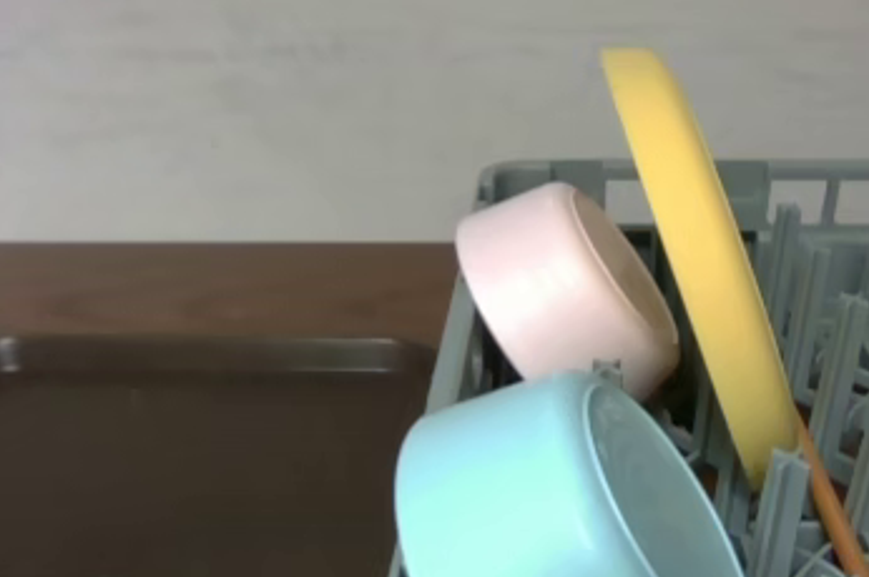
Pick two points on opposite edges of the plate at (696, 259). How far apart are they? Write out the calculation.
Actual size ≈ 2.3 cm
Edges: (674, 272), (743, 248)
Size in pixels = √((743 − 674)² + (272 − 248)²) = 73 px
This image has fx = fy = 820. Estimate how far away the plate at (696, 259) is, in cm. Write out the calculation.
Distance = focal length × actual size / size in pixels = 820 × 2.3 / 73 = 25.8 cm
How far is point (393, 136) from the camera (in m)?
0.585
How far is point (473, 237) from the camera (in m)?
0.340
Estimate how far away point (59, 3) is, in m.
0.546
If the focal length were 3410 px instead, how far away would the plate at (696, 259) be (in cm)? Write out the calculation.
Distance = focal length × actual size / size in pixels = 3410 × 2.3 / 73 = 107.4 cm
